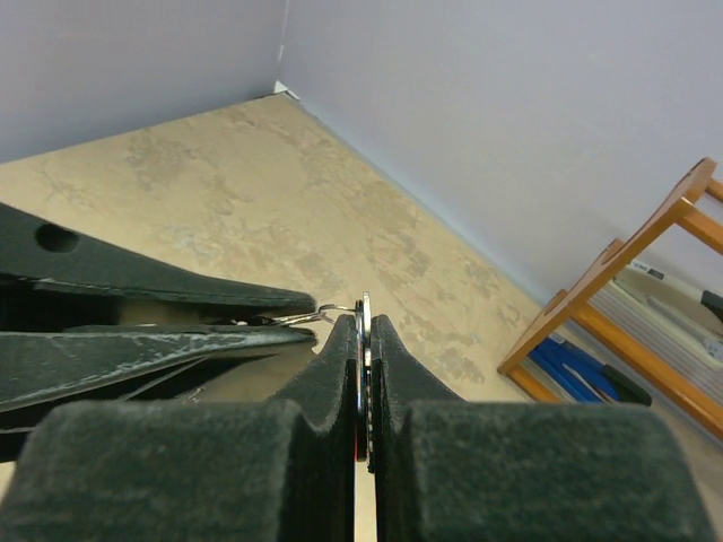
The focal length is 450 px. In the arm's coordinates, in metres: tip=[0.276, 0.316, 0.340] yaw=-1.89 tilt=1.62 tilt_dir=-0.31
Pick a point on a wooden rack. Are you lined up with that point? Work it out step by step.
Wooden rack: at (679, 209)
Going straight down, the gripper lands at: (261, 535)
Error right in the image ≈ 0.268 m
Error up in the image ≈ 0.184 m
Image right, in the arm's axes = (cos(yaw), sin(yaw)) = (cos(-1.89), sin(-1.89)) = (-0.314, -0.949)
Image up, in the arm's axes = (-sin(yaw), cos(yaw)) = (0.949, -0.314)
Move = error right × image right + error up × image up = 0.268 × (-0.314, -0.949) + 0.184 × (0.949, -0.314) = (0.090, -0.312) m
New position = tip + move = (0.276, 0.316) + (0.090, -0.312) = (0.366, 0.004) m
Length of the move = √(0.090² + (-0.312)²) = 0.325 m
Lined up (within 0.02 m)? 0.325 ≥ 0.02, so no
